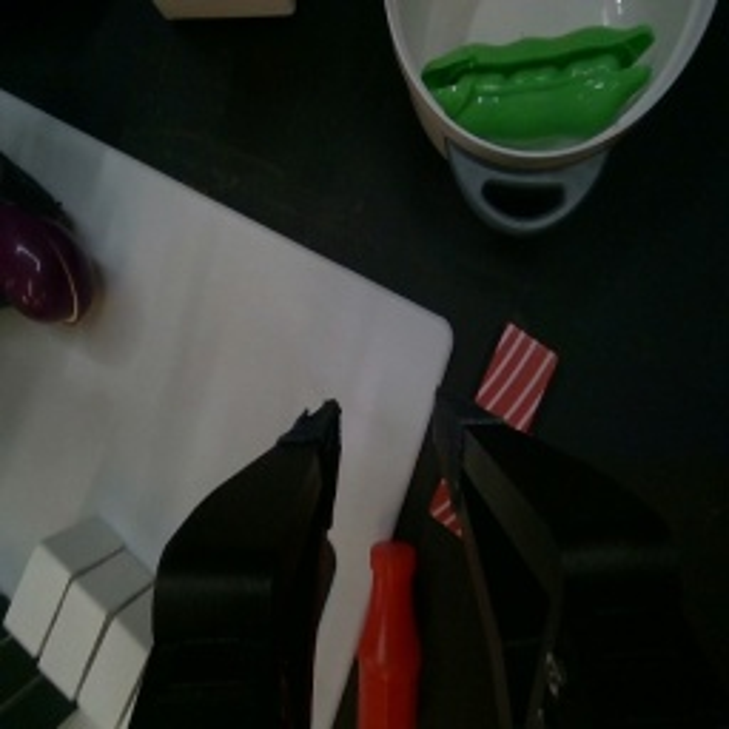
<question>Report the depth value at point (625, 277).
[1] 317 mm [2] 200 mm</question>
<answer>[2] 200 mm</answer>
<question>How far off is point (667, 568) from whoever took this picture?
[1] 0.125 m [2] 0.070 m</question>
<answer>[2] 0.070 m</answer>
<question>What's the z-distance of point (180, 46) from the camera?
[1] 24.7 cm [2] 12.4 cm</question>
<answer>[1] 24.7 cm</answer>
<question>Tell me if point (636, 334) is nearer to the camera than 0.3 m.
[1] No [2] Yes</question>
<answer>[2] Yes</answer>
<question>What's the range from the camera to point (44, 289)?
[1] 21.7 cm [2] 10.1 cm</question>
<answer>[1] 21.7 cm</answer>
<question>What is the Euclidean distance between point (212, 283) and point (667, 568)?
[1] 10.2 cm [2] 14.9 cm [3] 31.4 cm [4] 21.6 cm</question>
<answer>[4] 21.6 cm</answer>
